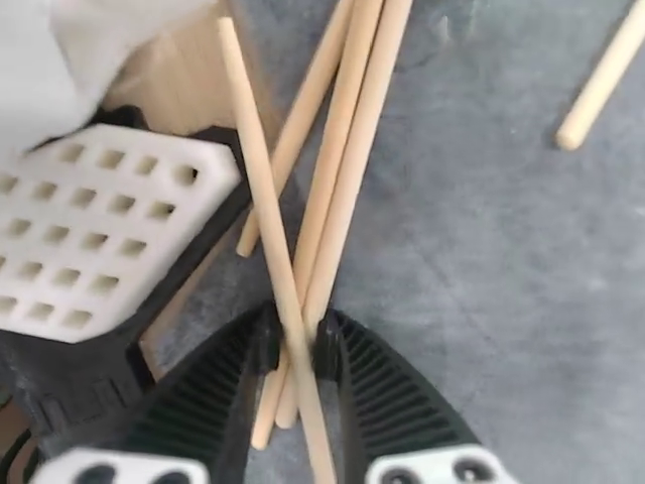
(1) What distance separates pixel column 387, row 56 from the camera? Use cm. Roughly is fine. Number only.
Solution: 11
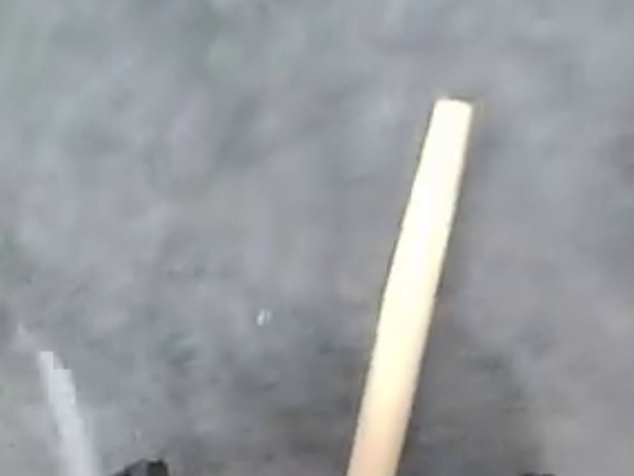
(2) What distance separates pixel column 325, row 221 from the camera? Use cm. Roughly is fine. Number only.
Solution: 12
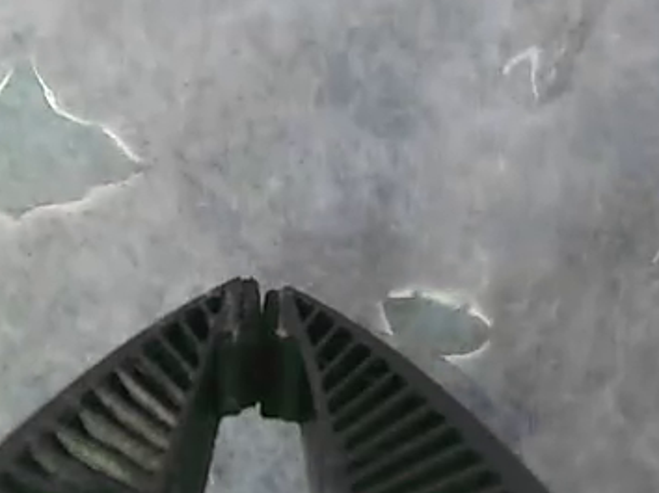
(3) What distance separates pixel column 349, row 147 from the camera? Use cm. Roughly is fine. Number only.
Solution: 15
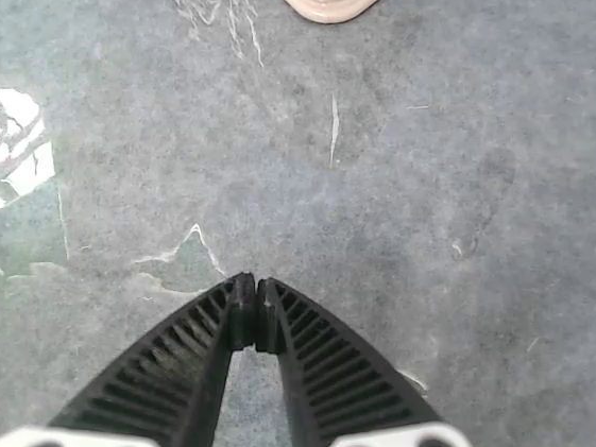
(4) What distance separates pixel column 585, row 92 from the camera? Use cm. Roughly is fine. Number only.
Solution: 17
